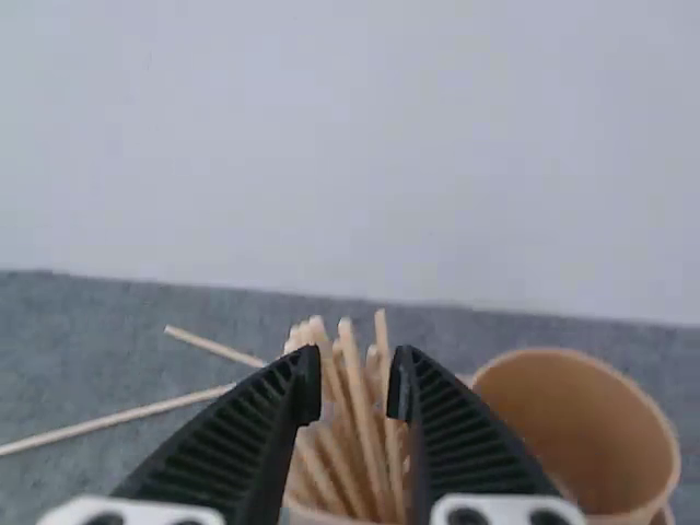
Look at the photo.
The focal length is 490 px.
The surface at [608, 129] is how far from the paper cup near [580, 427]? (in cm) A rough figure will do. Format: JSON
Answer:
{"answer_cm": 26}
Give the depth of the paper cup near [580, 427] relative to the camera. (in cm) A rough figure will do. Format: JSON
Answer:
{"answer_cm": 22}
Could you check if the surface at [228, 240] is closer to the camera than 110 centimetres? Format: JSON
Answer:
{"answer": true}
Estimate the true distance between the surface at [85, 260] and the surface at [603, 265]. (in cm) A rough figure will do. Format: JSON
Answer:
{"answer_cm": 51}
